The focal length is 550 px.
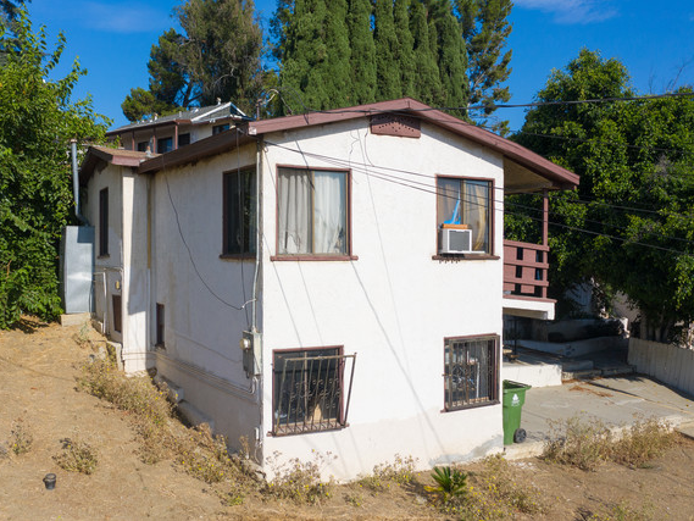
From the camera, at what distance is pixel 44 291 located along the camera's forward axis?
44.7 feet

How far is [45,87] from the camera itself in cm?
1386

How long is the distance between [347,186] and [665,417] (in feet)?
32.2

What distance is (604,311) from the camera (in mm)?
25403

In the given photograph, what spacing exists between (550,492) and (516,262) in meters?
4.41

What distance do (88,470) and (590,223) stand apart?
14.8m

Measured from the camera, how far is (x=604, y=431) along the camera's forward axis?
1110 centimetres

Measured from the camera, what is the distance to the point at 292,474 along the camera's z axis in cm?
810

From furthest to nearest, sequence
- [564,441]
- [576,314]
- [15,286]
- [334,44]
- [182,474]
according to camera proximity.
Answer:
1. [334,44]
2. [576,314]
3. [15,286]
4. [564,441]
5. [182,474]

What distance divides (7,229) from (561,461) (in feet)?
43.6

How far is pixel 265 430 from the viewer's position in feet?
26.9

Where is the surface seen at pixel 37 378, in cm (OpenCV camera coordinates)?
(-609, 233, 1068)

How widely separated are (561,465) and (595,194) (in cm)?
913

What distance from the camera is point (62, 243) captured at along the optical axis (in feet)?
46.9

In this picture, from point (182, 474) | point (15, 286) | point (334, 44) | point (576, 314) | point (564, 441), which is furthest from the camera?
point (334, 44)

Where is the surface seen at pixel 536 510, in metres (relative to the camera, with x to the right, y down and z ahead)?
(2.82, 3.73, 8.17)

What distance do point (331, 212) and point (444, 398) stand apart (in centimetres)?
386

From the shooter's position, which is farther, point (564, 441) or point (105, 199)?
point (105, 199)

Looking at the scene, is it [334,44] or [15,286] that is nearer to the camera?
[15,286]

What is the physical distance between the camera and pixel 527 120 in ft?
65.5

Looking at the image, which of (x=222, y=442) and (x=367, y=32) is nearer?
(x=222, y=442)

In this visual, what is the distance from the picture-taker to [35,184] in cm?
1345

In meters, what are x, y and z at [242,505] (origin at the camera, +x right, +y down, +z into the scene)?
(-1.44, 3.36, 7.48)
